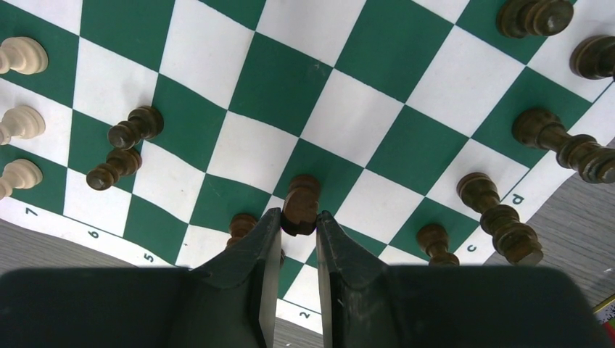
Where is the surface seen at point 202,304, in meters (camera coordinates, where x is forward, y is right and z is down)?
(0.046, -0.015, 0.019)

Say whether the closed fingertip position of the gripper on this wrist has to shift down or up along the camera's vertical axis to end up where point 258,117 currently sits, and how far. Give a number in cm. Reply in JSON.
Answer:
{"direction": "up", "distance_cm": 4.7}

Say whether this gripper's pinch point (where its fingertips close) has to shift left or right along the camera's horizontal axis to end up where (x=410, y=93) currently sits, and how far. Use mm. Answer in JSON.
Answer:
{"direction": "right", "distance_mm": 51}

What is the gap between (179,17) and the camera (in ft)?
0.438

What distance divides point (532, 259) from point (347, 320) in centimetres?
9.1

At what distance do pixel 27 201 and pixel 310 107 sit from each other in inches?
7.08

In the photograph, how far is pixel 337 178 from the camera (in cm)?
16.5

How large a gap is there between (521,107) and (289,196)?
0.115 metres

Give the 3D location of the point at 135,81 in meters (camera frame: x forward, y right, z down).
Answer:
(0.148, -0.080, -0.046)

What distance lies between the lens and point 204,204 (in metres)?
0.178

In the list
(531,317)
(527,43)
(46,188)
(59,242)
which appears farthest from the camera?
(59,242)

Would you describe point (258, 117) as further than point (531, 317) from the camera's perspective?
Yes

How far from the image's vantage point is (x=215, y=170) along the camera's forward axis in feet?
0.548

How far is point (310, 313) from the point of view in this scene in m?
0.217

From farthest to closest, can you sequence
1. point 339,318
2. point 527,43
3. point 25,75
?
point 25,75 → point 527,43 → point 339,318

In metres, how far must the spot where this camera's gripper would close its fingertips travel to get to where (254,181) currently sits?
0.035

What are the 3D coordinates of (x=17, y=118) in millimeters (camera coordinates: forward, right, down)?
(152, -140, -29)

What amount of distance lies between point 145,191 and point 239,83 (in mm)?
85

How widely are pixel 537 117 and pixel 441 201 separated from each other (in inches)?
2.26

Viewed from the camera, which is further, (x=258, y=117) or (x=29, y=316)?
(x=258, y=117)

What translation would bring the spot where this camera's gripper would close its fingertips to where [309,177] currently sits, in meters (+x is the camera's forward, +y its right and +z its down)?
(0.015, 0.006, -0.018)

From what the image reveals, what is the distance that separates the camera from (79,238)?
0.651ft

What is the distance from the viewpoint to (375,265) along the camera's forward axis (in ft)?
0.266

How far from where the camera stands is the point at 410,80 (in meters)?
0.139

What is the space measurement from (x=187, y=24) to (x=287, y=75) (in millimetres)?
48

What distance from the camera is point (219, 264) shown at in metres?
0.082
